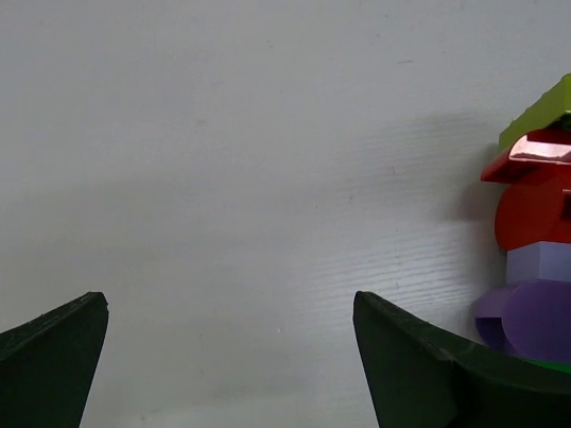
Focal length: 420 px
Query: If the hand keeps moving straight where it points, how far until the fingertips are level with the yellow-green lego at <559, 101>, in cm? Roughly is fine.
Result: 10
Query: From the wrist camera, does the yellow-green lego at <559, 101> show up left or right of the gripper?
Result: right
